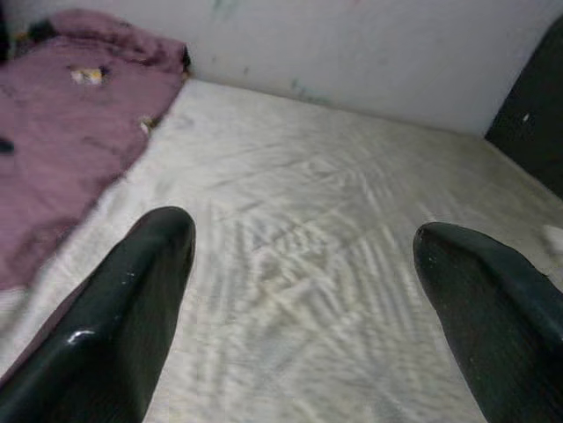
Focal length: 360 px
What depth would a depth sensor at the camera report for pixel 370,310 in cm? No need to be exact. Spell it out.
Fifty-eight centimetres.
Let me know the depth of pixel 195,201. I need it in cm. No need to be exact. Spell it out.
Seventy-one centimetres.
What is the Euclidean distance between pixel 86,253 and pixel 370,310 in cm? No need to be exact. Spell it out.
Forty-five centimetres.
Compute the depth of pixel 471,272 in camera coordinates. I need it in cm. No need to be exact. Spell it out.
Eight centimetres.
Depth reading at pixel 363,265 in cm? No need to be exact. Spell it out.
Sixty-seven centimetres.
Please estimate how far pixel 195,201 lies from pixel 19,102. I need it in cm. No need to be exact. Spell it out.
Fifty centimetres.
